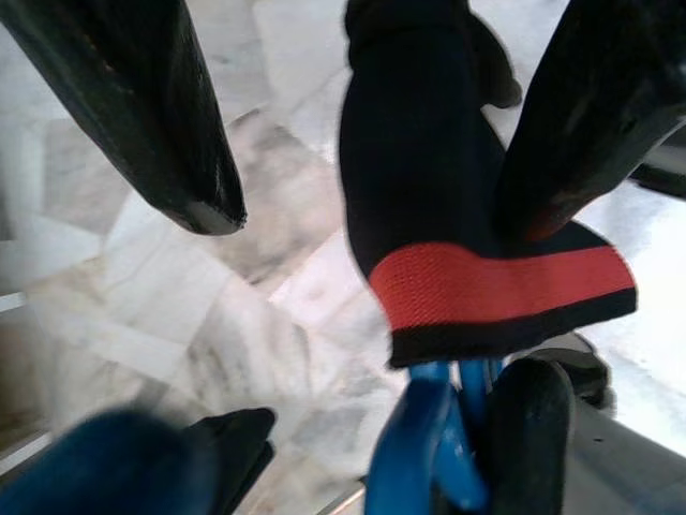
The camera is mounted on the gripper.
### Am I right that the spot at pixel [60, 138] is closer to the camera than the spot at pixel [315, 106], or not? Reply YES or NO.
NO

### Could you work out the distance between the spot at pixel [315, 135] and the spot at pixel [60, 138], in centimetres? Just the number.
59.9

### Relative to the camera, is the spot at pixel [646, 221] nearer than the spot at pixel [282, 92]? Reply YES or NO.
YES

### What distance separates the spot at pixel [628, 216] from the camera, in centimetres? Just the number.
68.7

### Please tell me the depth of the spot at pixel [315, 135] as seen from the camera. Measure in centimetres. Just the number.
81.8

### How far off is the spot at pixel [575, 314] from whoever took this picture, in centimetres? Just the number.
10.8

